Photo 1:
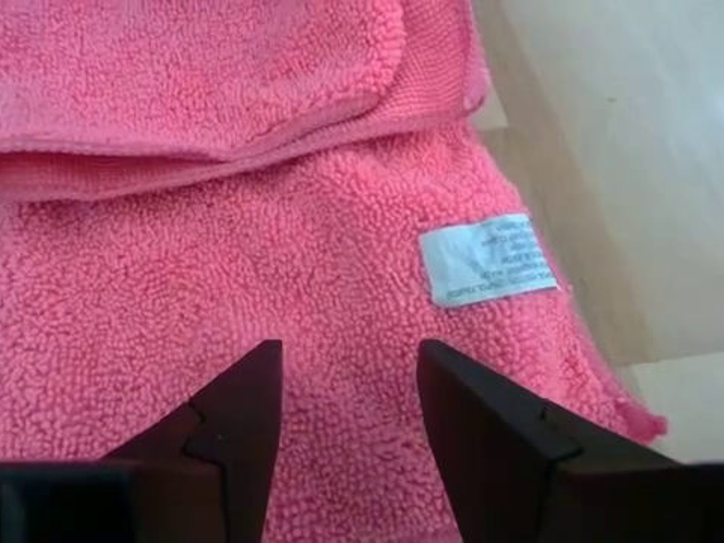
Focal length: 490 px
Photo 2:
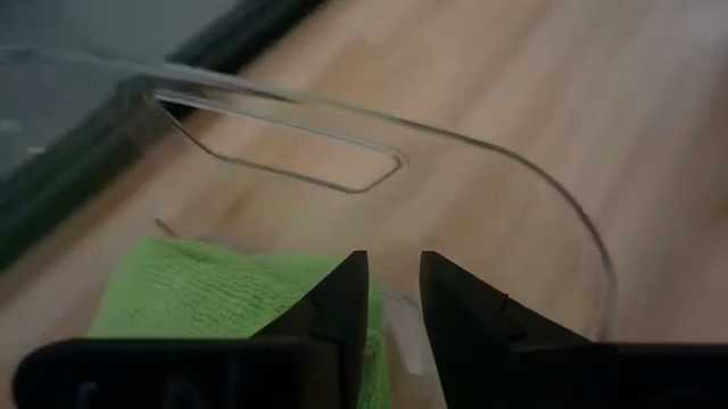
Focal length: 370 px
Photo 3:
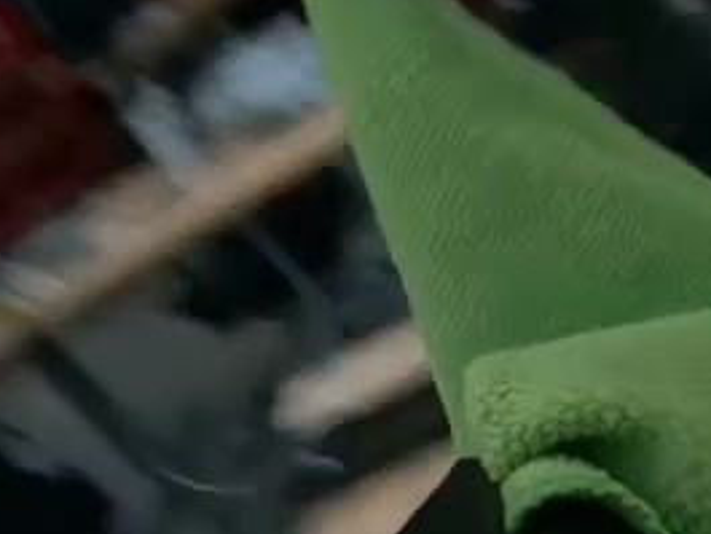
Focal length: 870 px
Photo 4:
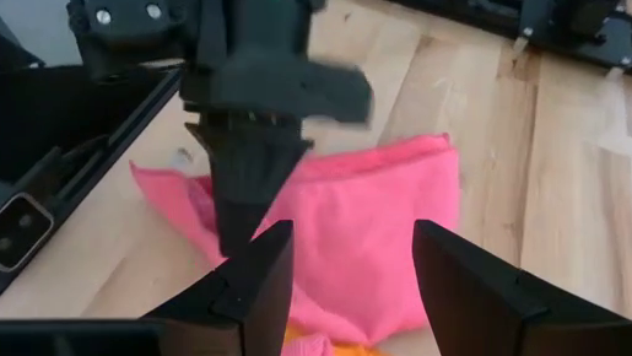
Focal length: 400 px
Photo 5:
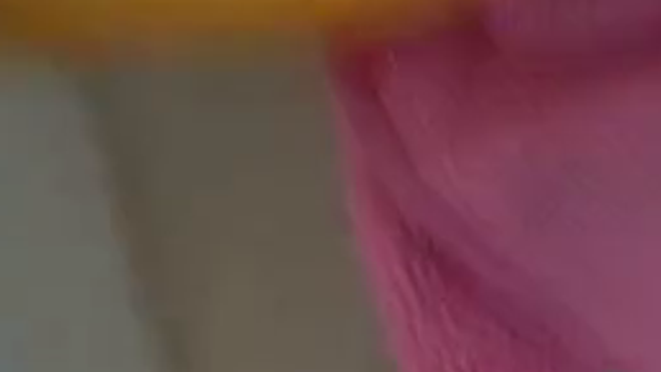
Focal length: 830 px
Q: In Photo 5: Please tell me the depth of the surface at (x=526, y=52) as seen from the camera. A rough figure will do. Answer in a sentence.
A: The distance from the camera to the surface at (x=526, y=52) is 13 cm.
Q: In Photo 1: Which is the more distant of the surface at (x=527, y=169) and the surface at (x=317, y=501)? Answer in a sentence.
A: Seen from the camera, of the surface at (x=527, y=169) and the surface at (x=317, y=501) the further one is the surface at (x=527, y=169).
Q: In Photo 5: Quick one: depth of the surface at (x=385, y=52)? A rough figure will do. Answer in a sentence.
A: The surface at (x=385, y=52) appears at a camera distance of 13 cm.
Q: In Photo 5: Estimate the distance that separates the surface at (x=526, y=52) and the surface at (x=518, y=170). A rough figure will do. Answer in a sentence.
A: Between the surface at (x=526, y=52) and the surface at (x=518, y=170), the distance is 2 cm.
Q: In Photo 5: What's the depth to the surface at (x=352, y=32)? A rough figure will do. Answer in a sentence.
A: The estimated depth of the surface at (x=352, y=32) from the camera is 13 cm.
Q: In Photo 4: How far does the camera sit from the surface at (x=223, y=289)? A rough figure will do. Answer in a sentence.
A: Measured from the camera, the surface at (x=223, y=289) is 7 cm away.
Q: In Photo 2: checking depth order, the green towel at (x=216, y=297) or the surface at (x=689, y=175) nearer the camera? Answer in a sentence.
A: Comparing how far the green towel at (x=216, y=297) and the surface at (x=689, y=175) are from the camera, the nearer is the green towel at (x=216, y=297).
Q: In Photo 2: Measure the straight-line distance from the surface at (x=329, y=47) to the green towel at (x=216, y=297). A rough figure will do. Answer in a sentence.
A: The direct distance between the surface at (x=329, y=47) and the green towel at (x=216, y=297) works out to 17 cm.
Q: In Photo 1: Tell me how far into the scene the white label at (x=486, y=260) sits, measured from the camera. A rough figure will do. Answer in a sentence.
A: Along the camera's viewing axis, the white label at (x=486, y=260) is 12 cm out.
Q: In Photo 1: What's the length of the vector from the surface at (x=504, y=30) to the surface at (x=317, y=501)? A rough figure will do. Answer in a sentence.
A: The actual distance between the surface at (x=504, y=30) and the surface at (x=317, y=501) is close to 16 cm.
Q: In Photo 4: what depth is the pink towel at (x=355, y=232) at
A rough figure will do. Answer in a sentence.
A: The camera sees the pink towel at (x=355, y=232) at a depth of 31 cm.
